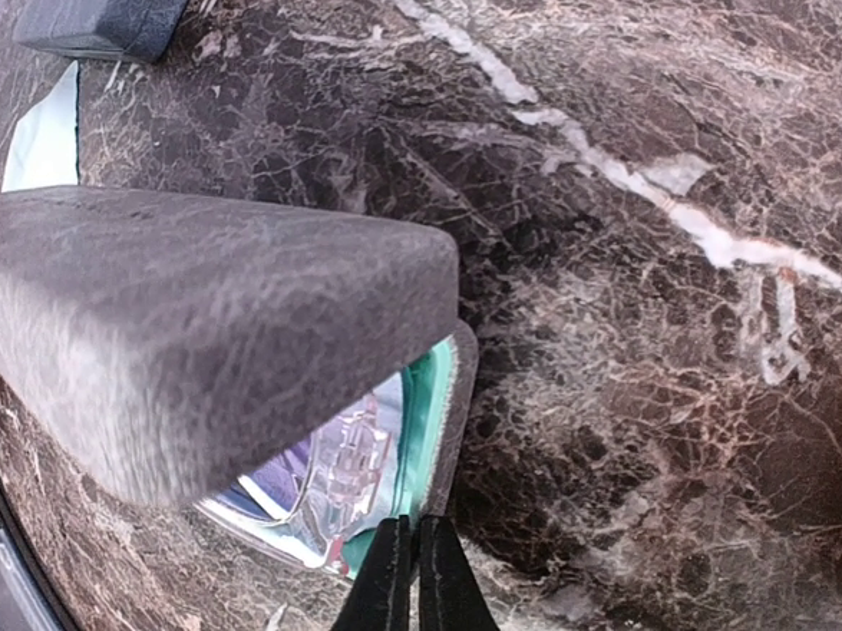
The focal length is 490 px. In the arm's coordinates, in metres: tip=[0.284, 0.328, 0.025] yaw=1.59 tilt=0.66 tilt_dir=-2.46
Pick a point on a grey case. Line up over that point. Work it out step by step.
Grey case: at (108, 0)
Spot straight below the gripper: (414, 537)
Offset right in the picture ≈ -0.112 m
Offset up in the picture ≈ 0.158 m
Picture right, in the arm's axes = (cos(yaw), sin(yaw)) = (cos(1.59), sin(1.59)) = (-0.019, 1.000)
Picture up, in the arm's axes = (-sin(yaw), cos(yaw)) = (-1.000, -0.019)
Move = offset right × picture right + offset up × picture up = -0.112 × (-0.019, 1.000) + 0.158 × (-1.000, -0.019) = (-0.156, -0.115) m
Goal = tip + move = (0.284, 0.328) + (-0.156, -0.115) = (0.128, 0.213) m
Distance to move = √((-0.156)² + (-0.115)²) = 0.194 m
Lined up before moving (within 0.02 m)? 0.194 ≥ 0.02, so no
